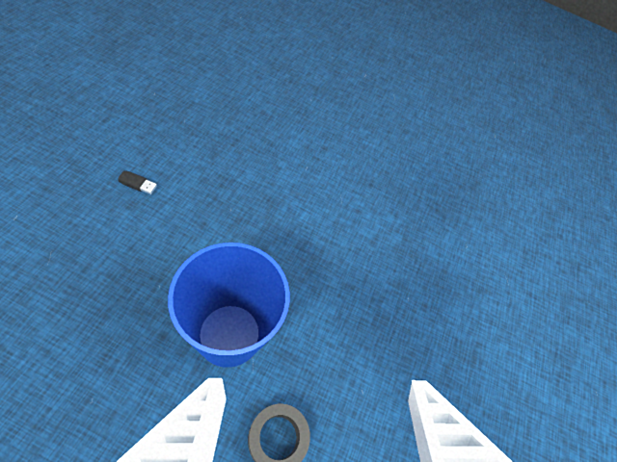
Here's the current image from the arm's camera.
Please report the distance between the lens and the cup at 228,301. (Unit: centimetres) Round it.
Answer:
36
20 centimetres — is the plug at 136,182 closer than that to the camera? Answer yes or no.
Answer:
No
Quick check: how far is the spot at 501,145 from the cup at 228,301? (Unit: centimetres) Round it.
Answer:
45
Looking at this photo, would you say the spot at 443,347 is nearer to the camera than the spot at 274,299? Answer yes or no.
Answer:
No
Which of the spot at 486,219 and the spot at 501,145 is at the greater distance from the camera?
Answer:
spot at 501,145
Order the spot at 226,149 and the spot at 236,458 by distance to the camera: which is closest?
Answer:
spot at 236,458
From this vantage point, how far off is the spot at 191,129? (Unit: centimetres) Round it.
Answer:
47
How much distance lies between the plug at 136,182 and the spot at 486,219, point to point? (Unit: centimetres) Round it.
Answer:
41
